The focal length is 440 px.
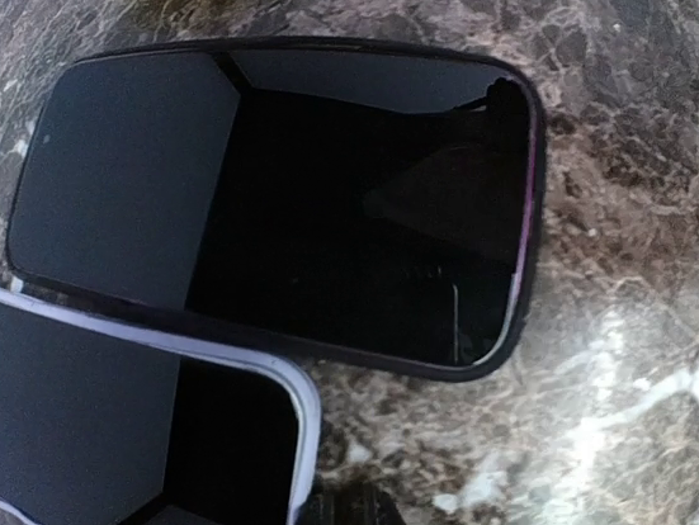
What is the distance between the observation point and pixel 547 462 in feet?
0.29

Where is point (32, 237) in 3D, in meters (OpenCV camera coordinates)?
(-0.096, -0.009, 0.108)

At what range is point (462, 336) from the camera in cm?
8.6

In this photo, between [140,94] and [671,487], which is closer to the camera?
[671,487]

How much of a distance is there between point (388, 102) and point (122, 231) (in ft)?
0.24

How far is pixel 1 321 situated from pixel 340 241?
0.11 metres

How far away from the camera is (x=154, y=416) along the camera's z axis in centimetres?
9.5

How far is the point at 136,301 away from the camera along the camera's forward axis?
100 millimetres

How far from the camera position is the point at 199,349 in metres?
0.10

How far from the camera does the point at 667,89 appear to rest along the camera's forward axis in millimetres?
93

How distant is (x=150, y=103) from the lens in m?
0.11

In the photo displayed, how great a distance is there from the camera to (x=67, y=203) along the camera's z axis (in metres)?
0.11

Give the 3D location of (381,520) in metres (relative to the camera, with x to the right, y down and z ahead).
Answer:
(0.006, 0.050, 0.075)

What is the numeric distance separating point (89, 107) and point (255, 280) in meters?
0.08

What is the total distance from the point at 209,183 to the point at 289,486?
74mm

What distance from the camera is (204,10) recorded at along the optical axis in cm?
12.3

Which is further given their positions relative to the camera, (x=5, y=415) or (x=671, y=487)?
(x=5, y=415)

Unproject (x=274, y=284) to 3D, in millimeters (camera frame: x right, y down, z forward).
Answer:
(-16, 5, 94)

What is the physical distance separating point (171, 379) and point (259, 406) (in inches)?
0.90

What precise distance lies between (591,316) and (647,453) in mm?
39
